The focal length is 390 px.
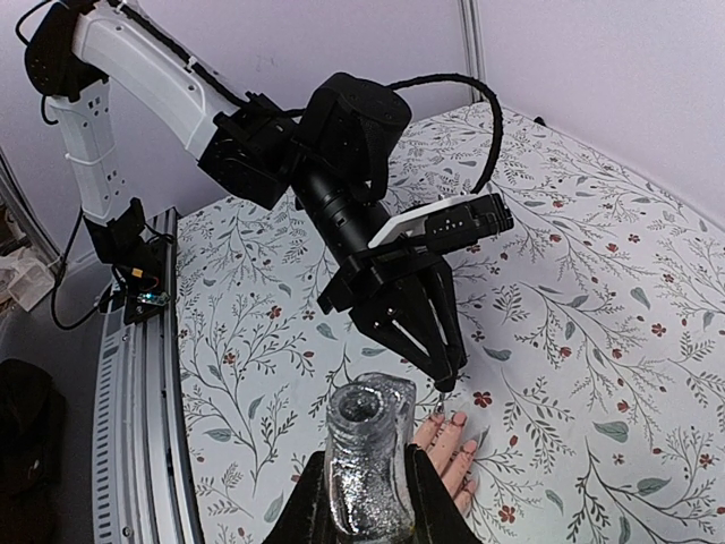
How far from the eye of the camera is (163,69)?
0.830 feet

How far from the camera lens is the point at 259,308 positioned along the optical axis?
0.46 m

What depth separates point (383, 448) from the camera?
7.9cm

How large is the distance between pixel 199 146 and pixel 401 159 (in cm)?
42.8

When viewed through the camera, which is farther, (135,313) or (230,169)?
(135,313)

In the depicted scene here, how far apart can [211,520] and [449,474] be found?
0.691ft

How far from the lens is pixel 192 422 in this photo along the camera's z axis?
35.3 centimetres

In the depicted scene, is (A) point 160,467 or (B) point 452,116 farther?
(B) point 452,116

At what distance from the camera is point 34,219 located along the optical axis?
593 millimetres

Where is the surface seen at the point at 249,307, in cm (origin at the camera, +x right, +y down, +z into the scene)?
(-14.1, 4.7, 46.0)

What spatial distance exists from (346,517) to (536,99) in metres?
0.80

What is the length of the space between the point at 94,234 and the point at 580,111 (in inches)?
31.67

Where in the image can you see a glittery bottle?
[368, 425]

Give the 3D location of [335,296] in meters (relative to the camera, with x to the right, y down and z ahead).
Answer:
(-0.020, 0.019, 0.275)

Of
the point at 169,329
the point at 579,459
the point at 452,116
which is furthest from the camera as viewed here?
the point at 452,116

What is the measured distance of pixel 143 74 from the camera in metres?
0.25

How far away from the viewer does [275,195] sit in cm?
30.5

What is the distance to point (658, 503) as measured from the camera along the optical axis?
0.20 metres
